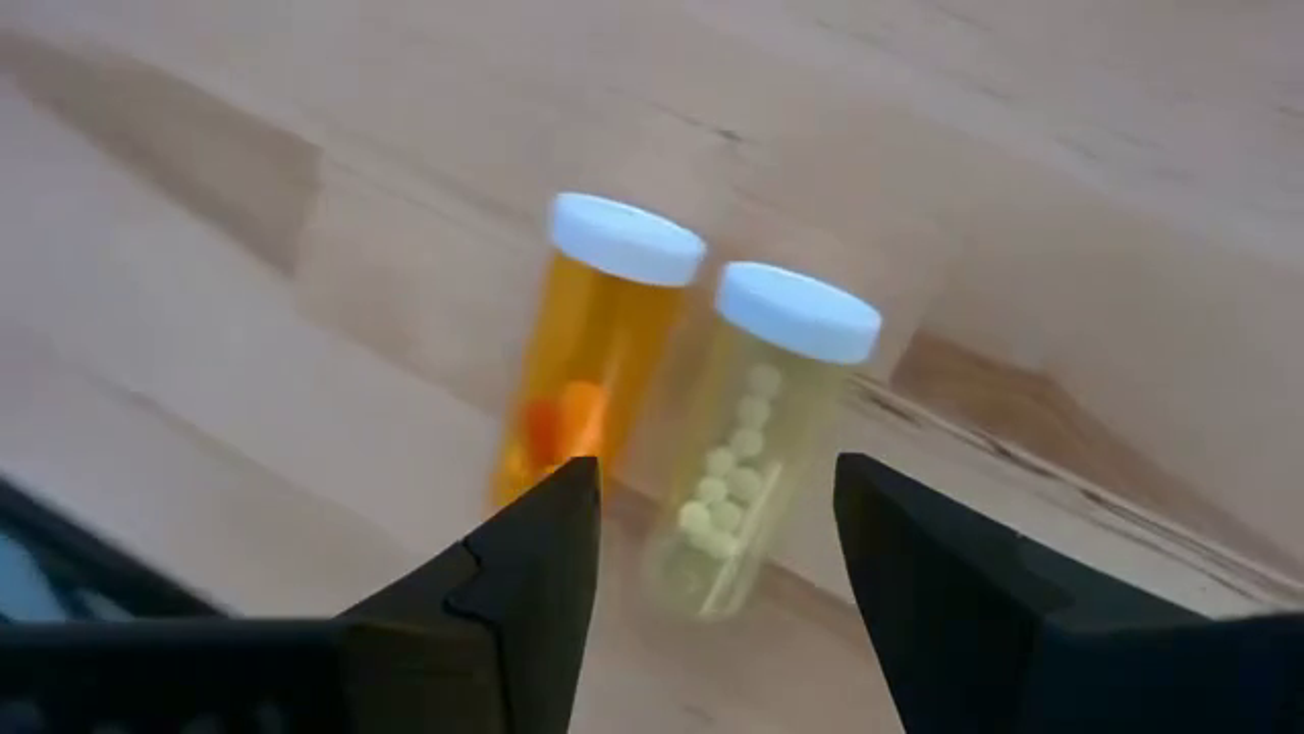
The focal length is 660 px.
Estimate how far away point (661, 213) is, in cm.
12.6
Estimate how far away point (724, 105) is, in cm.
11.8
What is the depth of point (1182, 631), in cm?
4.4
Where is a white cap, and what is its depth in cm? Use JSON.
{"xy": [614, 235], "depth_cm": 11.2}
